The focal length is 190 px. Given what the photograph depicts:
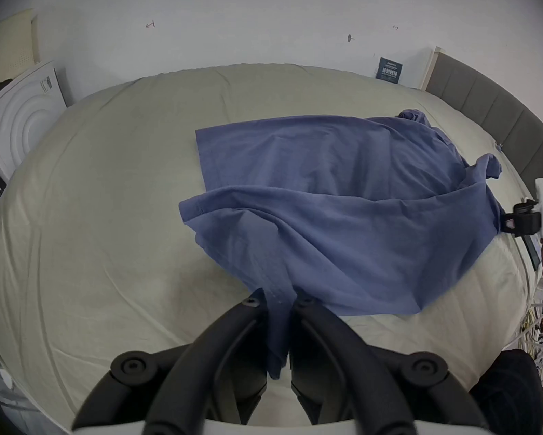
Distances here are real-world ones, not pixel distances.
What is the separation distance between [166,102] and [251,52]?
1.916 ft

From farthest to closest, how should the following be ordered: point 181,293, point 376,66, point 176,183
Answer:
point 376,66
point 176,183
point 181,293

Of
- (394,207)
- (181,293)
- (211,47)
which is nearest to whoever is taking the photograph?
(181,293)

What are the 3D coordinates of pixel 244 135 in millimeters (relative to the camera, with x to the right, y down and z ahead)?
(-41, -123, 274)

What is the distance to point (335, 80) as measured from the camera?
564mm

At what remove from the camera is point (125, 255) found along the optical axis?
0.170m

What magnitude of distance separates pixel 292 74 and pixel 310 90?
0.680 ft

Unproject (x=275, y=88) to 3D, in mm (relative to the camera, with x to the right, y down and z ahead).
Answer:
(9, -344, 444)

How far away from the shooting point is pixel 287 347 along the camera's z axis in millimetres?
89

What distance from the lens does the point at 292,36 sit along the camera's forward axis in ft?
2.088

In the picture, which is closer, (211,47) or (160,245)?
(160,245)

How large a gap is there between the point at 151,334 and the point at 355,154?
1.092 feet

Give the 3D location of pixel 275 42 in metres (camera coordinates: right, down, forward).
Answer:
(0.010, -0.810, 0.656)

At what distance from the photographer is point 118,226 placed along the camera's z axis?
188 mm

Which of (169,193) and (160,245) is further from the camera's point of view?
(169,193)

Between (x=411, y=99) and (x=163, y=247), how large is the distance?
0.941 meters

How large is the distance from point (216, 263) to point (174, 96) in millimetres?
482

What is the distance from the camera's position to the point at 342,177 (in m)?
0.239

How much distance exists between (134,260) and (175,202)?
0.082 m

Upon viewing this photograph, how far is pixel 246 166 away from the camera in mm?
234

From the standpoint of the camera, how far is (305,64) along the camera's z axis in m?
0.753

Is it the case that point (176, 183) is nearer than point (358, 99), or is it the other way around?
point (176, 183)

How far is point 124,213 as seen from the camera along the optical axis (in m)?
0.198
